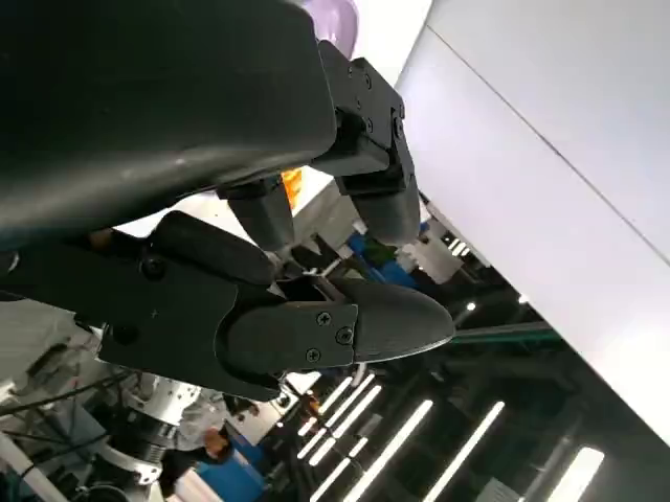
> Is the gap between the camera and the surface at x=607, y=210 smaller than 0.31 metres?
No.
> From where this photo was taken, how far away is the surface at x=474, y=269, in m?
4.103 metres.
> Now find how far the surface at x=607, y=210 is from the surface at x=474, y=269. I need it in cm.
365.0 centimetres.
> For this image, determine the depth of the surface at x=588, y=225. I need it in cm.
62.9 centimetres.
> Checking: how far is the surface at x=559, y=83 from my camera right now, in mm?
515 millimetres.
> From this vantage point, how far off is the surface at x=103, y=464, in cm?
42.1 centimetres.
